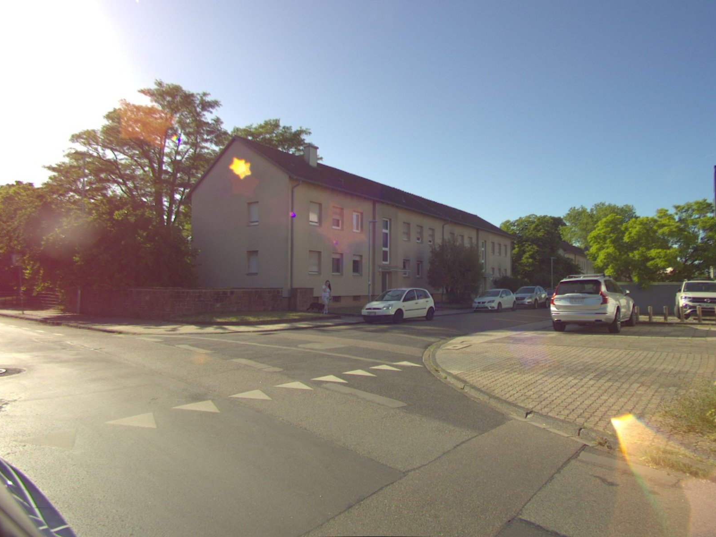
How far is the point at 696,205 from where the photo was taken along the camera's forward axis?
24.8 meters

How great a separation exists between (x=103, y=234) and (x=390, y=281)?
17.8 meters

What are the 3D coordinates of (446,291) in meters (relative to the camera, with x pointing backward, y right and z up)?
(-33.25, 6.65, -1.70)

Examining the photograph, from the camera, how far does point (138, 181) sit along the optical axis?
3457 centimetres

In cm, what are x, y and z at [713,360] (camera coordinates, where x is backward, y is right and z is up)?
(-796, 657, -164)

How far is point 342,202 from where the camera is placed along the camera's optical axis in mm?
28132

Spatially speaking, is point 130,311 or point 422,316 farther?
point 130,311

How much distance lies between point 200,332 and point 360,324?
6453mm

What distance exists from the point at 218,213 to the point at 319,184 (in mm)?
6997

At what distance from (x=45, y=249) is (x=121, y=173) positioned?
8.57 meters

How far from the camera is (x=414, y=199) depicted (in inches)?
1633

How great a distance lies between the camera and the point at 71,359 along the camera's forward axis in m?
9.32

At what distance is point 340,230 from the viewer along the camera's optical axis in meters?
28.2

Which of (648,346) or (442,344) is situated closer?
(648,346)

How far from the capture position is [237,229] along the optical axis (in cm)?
2701

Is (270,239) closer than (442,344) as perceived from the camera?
No

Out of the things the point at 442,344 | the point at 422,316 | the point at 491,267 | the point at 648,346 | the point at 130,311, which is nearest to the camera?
the point at 648,346

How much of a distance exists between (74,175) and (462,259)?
28.8m

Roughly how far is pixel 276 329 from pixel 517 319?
11.9 m

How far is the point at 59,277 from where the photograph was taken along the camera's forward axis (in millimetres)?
26571

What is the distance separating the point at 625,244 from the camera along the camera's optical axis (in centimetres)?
2921

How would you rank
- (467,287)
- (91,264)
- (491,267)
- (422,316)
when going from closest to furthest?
(422,316), (91,264), (467,287), (491,267)

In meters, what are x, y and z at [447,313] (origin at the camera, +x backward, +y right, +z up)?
(-26.85, 5.45, -2.62)
